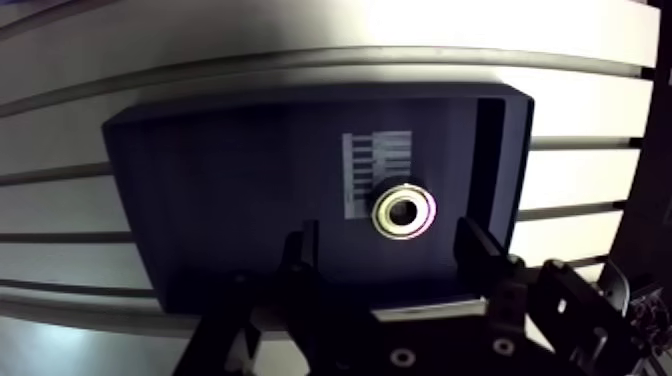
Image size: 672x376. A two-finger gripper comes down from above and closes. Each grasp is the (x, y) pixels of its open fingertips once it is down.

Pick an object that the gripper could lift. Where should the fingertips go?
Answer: [[353, 223], [448, 185]]

